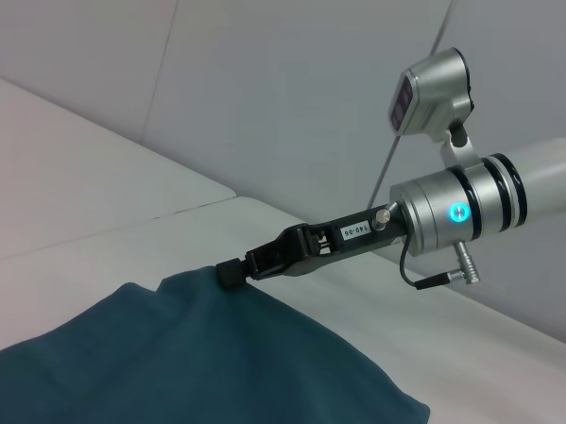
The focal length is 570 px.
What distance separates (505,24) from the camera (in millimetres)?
714

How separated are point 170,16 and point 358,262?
18.64 inches

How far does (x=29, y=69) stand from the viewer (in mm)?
999

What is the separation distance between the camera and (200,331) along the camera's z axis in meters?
0.44

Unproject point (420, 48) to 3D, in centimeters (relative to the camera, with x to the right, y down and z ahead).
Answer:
(17.9, -21.2, 75.5)

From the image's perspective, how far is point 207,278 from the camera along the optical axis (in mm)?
513

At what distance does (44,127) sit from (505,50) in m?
0.64

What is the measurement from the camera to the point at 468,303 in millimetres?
754

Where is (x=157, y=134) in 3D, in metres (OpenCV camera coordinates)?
(-0.204, -0.126, 0.932)

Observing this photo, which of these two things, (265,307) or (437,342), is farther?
(437,342)

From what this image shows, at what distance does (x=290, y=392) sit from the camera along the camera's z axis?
40.7 cm

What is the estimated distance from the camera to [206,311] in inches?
18.60

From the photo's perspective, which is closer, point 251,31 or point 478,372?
point 478,372

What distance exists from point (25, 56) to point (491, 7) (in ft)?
2.48

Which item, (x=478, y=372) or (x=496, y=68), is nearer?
(x=478, y=372)

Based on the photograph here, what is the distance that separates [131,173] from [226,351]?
16.68 inches

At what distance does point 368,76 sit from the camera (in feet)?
2.58

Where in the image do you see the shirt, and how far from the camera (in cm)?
[195, 367], 40.1 cm
